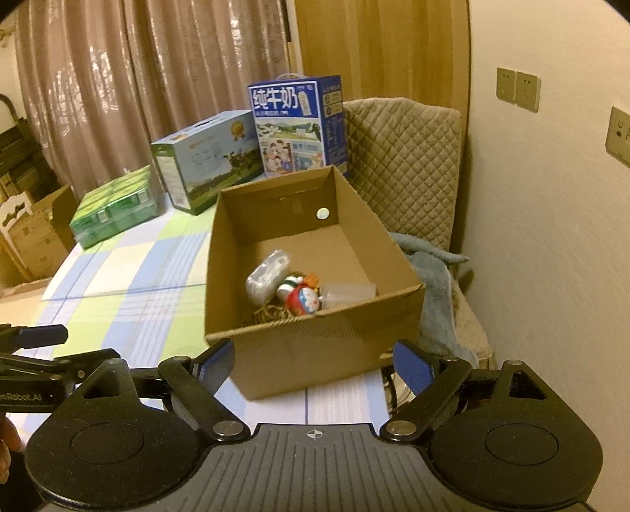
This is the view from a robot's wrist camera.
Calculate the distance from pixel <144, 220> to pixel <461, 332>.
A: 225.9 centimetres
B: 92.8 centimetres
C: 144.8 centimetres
B
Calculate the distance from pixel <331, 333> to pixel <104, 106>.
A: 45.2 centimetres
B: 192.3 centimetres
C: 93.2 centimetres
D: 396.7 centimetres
B
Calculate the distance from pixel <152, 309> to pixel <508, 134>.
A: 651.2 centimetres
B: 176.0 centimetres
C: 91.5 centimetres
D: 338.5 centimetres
C
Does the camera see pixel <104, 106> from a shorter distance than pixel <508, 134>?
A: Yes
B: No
B
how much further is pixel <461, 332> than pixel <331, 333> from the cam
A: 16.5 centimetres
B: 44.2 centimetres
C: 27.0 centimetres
B
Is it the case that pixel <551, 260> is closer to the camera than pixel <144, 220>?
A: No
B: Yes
B
